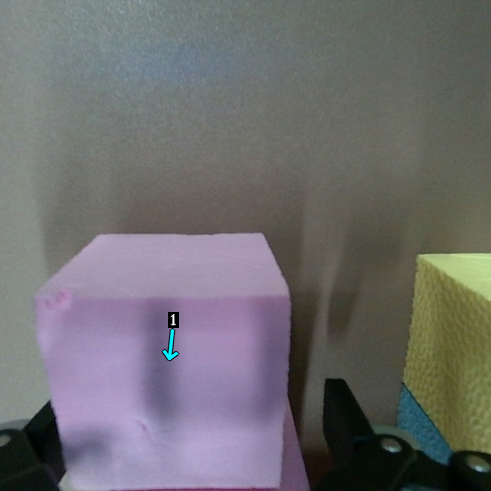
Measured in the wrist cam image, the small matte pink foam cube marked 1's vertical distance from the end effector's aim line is 4.1 centimeters up.
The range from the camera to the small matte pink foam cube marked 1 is 9.7 centimeters.
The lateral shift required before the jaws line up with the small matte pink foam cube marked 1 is 0.5 centimeters to the left.
